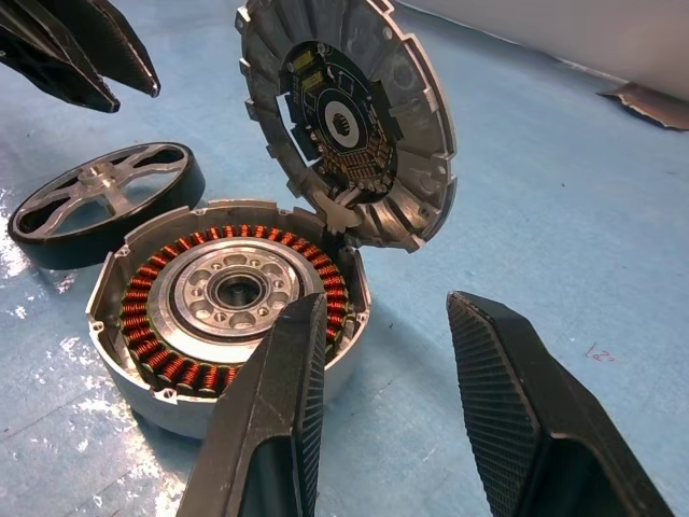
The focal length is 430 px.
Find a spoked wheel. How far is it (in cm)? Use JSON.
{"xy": [78, 218], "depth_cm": 20.5}
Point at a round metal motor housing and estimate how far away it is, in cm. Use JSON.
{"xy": [180, 414], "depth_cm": 11.8}
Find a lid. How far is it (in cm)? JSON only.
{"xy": [367, 148], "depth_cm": 13.5}
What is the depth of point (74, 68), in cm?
15.6
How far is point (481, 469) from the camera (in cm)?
8.0
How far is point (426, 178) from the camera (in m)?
0.118
